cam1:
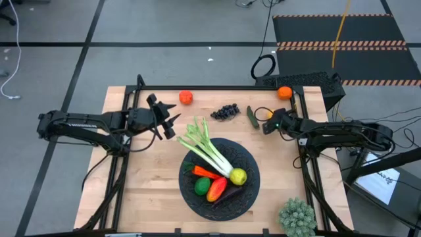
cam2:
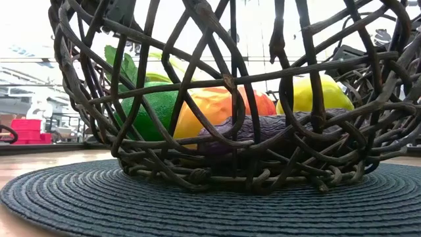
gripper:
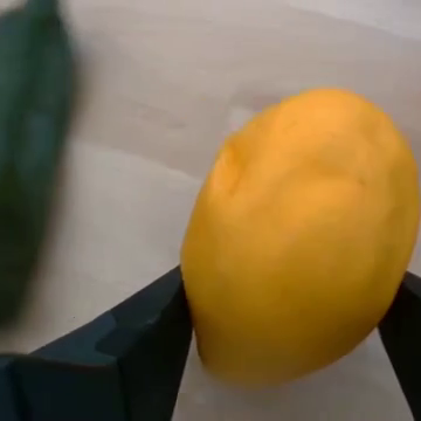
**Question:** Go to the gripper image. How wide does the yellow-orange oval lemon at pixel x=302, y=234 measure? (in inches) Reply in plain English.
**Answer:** About 1.9 inches, judging by the image.

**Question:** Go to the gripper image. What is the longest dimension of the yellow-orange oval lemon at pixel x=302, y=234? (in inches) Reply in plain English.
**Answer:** I'd put the yellow-orange oval lemon at pixel x=302, y=234 at 2.9 inches.

